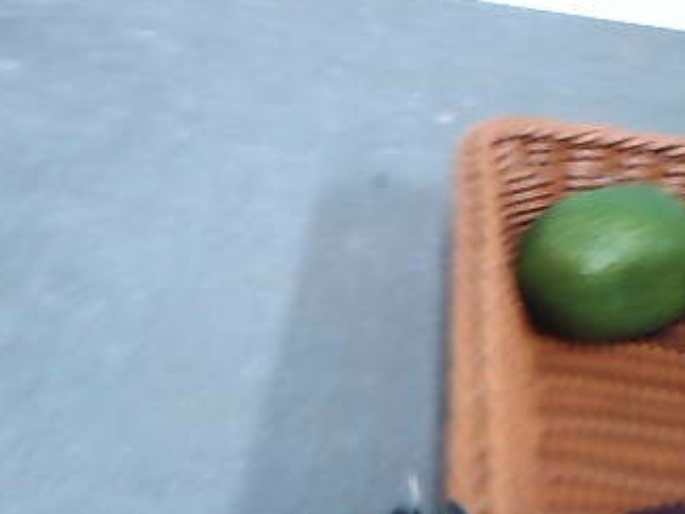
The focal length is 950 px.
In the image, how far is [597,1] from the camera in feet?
2.312

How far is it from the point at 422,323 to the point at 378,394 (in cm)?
4.9

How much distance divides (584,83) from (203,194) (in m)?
0.283

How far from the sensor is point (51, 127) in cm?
49.4

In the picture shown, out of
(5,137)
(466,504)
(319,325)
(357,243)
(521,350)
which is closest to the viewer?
(466,504)

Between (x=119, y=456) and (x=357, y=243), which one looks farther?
(x=357, y=243)

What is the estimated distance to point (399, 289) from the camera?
0.403 metres

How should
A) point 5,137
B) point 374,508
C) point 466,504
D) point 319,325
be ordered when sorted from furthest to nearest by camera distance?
1. point 5,137
2. point 319,325
3. point 374,508
4. point 466,504

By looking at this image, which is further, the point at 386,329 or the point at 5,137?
the point at 5,137

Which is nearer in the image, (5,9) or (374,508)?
(374,508)

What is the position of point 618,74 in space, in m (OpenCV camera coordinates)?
(0.183, -0.121, 0.627)

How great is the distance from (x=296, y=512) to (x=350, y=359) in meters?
0.077

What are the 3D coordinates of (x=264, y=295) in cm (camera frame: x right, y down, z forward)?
(-3.1, 1.6, 39.3)

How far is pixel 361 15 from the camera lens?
672 millimetres

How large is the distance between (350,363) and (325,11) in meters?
0.375

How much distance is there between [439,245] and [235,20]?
0.277 metres

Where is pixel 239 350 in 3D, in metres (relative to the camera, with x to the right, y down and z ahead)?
(-0.039, 0.035, 0.363)

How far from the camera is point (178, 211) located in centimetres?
44.1

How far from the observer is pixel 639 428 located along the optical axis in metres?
0.325

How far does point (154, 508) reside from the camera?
29.8 centimetres

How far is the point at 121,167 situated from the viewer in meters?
0.468

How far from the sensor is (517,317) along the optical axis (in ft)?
1.117

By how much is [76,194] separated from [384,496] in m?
0.217
